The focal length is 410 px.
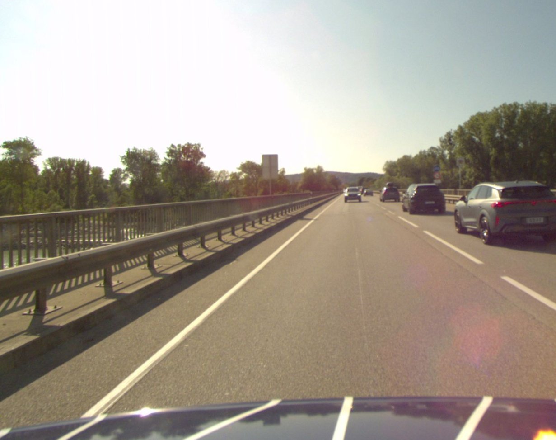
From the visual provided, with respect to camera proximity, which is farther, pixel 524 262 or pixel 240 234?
pixel 240 234

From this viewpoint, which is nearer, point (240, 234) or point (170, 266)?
point (170, 266)

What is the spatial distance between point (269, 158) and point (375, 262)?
1744 cm

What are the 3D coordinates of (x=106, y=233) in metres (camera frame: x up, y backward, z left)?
(-0.23, -8.75, 3.20)

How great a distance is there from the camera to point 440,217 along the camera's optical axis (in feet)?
64.8

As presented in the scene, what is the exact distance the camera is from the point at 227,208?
16.5 metres

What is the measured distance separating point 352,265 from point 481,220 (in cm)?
323

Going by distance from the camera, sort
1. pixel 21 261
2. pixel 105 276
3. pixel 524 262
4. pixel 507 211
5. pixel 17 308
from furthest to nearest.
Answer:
pixel 507 211
pixel 524 262
pixel 21 261
pixel 105 276
pixel 17 308

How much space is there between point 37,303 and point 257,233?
1001 cm

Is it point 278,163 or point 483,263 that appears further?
point 278,163

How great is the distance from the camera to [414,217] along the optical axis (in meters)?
20.5

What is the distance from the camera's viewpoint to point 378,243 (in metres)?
11.8

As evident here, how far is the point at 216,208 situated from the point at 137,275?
23.9 feet

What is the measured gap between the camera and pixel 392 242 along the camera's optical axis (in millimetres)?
11907

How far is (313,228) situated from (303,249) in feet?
18.5

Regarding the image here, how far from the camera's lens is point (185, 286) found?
7909mm

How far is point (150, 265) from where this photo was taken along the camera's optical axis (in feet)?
26.1

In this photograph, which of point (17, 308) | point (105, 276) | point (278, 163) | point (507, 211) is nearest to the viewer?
point (17, 308)

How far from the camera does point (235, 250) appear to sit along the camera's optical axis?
36.9ft

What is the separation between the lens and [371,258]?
31.0ft

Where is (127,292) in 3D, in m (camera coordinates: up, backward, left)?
(-1.08, -6.87, 2.19)

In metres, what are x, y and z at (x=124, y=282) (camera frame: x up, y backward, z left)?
(-1.03, -7.58, 2.46)

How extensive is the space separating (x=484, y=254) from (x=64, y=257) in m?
8.49
